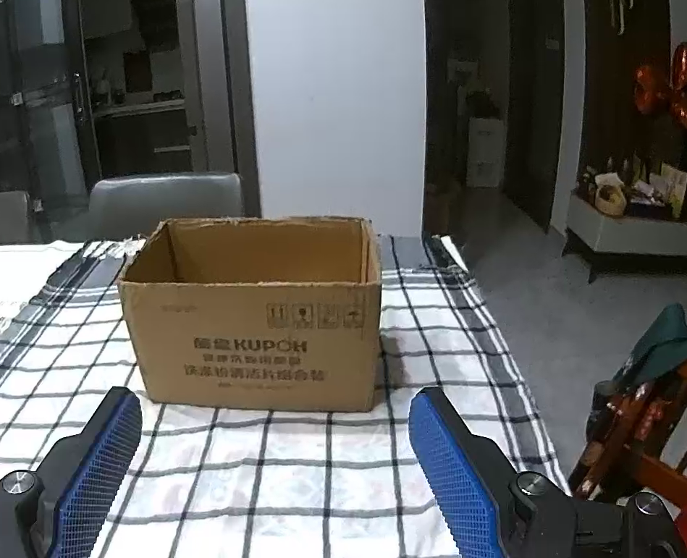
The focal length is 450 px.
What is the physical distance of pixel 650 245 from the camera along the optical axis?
2.05m

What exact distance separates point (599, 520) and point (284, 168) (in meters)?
1.53

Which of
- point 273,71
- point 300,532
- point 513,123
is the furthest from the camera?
point 513,123

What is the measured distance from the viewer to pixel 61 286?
646mm

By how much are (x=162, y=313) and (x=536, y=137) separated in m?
3.09

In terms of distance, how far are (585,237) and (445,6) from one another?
7.478ft

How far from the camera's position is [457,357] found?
1.671 ft

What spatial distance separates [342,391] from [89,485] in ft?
1.14

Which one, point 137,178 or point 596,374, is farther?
point 596,374

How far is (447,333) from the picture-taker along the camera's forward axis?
1.811 feet

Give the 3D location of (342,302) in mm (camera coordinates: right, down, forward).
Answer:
(-1, 19, 364)

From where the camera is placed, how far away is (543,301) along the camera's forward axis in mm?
2028

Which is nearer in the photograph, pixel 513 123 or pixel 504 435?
pixel 504 435

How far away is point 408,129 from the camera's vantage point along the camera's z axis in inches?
57.70

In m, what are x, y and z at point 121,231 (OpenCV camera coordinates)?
(-0.460, -0.100, 0.847)

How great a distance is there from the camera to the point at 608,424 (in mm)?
491

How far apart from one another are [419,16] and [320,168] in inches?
25.26

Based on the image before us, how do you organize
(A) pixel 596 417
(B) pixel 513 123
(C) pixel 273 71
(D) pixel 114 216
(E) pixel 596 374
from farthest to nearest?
(B) pixel 513 123
(E) pixel 596 374
(C) pixel 273 71
(D) pixel 114 216
(A) pixel 596 417

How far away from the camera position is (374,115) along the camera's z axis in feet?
4.73

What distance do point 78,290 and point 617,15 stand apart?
2705mm

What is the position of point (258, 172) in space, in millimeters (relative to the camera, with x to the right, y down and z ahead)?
(-294, -377, 1527)

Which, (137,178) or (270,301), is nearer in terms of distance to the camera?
(270,301)

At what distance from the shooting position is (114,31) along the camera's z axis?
3.00 m
